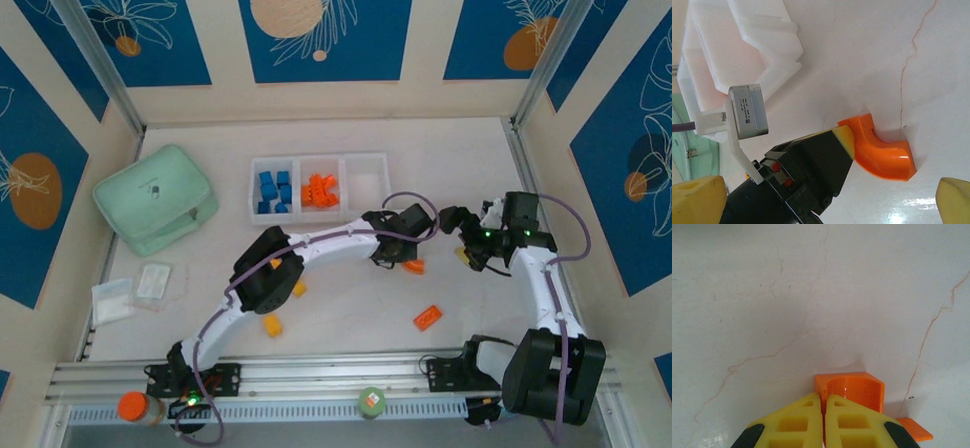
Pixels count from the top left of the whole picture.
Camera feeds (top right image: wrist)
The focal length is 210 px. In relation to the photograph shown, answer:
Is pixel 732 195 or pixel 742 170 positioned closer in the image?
pixel 732 195

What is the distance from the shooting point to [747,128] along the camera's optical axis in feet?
0.534

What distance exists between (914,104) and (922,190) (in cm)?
8.1

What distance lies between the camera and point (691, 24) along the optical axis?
1.143 ft

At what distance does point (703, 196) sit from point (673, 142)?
0.741 meters

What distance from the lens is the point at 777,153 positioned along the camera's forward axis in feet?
0.575

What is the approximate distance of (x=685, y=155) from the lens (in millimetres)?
584

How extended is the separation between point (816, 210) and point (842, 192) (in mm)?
106

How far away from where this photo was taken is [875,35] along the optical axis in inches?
7.71

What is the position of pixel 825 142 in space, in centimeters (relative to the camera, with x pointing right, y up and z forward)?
(0.4, -2.7, 19.0)

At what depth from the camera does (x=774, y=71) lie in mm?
260

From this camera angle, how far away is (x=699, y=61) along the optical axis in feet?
1.359

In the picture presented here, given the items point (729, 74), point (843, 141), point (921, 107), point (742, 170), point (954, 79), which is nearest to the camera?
point (954, 79)

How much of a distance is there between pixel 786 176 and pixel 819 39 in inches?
6.45

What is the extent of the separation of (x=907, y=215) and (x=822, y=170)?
0.342 ft

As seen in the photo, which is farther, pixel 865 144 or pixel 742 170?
pixel 742 170

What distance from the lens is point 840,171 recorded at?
191mm

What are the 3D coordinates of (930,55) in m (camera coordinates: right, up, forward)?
(0.086, 0.045, 0.164)

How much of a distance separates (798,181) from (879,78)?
0.119 metres

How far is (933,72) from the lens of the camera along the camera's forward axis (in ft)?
0.541

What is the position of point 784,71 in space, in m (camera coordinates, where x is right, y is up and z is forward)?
(-0.043, 0.049, 0.254)

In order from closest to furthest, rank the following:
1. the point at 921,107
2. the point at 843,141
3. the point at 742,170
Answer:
the point at 921,107 < the point at 843,141 < the point at 742,170

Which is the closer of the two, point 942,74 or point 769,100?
point 942,74
